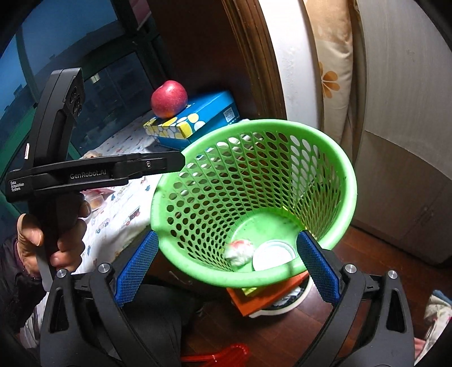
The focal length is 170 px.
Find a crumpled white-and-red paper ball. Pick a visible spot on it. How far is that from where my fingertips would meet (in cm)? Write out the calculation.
Where the fingertips would meet: pixel (229, 230), depth: about 12.9 cm
Crumpled white-and-red paper ball: pixel (239, 251), depth: about 35.3 cm
Ahead = object depth - fingertip depth = 35.3 - 12.9 = 22.4 cm
Right of the fingertips: about 2.5 cm
Down from the fingertips: about 11.1 cm
Straight-line distance = sqrt(ahead^2 + right^2 + down^2) = sqrt(22.4^2 + 2.5^2 + 11.1^2) = 25.1 cm
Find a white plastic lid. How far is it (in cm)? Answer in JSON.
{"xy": [273, 254], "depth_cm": 33.1}
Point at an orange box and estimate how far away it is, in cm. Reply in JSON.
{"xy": [254, 299], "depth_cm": 37.3}
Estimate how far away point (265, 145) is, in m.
0.31
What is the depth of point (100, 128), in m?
0.72
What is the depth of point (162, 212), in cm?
22.1
